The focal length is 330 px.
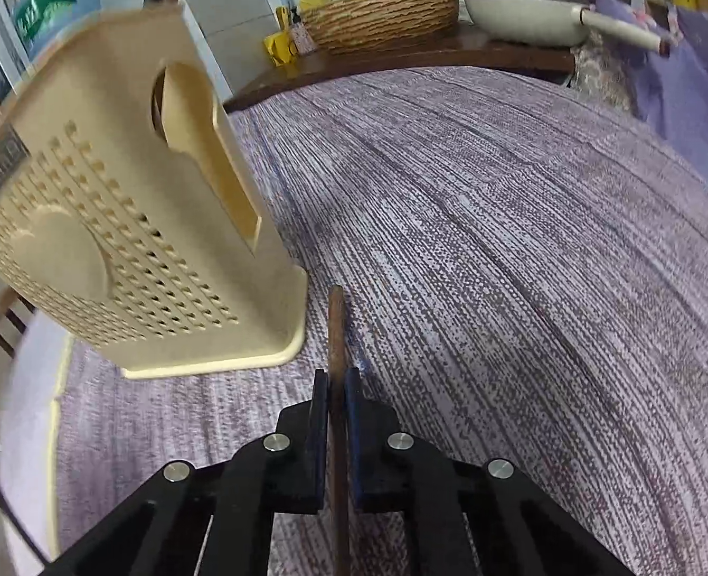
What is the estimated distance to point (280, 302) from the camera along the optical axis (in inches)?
5.66

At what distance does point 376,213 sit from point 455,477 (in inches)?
6.64

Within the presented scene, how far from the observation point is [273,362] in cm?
15.0

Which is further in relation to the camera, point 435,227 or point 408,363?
point 435,227

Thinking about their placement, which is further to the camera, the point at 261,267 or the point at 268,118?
the point at 268,118

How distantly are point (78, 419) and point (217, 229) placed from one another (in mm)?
201

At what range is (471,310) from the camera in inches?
5.70

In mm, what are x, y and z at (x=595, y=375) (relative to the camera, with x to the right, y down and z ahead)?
(104, 36, 106)

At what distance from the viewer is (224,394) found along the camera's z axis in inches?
5.83

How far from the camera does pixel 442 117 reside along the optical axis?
0.274 meters

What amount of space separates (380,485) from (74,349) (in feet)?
0.958

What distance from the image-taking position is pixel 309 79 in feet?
1.917

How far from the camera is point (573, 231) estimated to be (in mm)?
155

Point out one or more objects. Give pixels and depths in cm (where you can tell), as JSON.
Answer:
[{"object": "white pan", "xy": [529, 17]}, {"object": "holder", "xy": [112, 229], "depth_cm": 8.1}, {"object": "brown wooden chopstick", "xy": [338, 324], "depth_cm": 15.3}, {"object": "purple woven cloth", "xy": [518, 249], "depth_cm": 15.8}]

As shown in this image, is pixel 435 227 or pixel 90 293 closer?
pixel 90 293

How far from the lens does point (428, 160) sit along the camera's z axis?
0.230 m

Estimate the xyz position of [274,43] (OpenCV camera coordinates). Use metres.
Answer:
(-0.222, -0.732, 0.746)

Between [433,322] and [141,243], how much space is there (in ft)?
0.406
